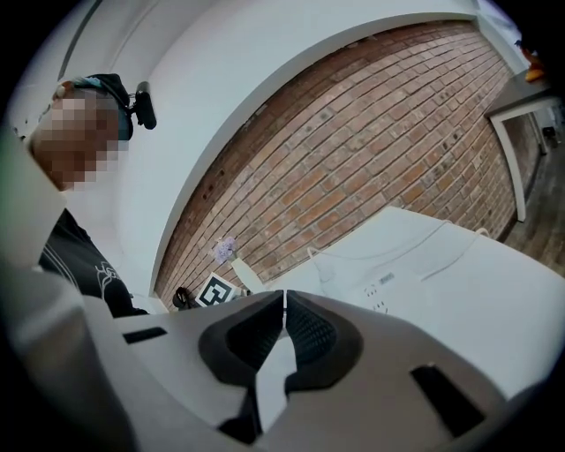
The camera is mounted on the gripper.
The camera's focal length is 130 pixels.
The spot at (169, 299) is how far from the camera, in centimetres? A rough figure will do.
The depth is 142 cm.
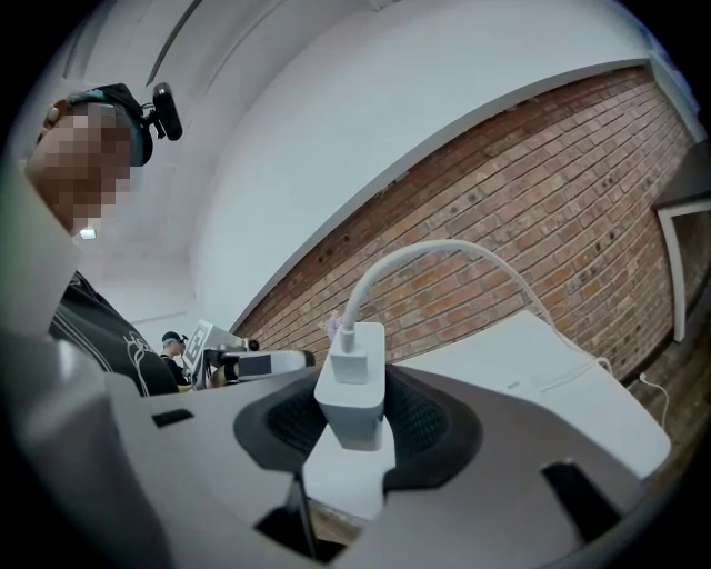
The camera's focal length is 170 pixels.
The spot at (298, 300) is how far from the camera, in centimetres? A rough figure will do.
The depth is 102 cm.
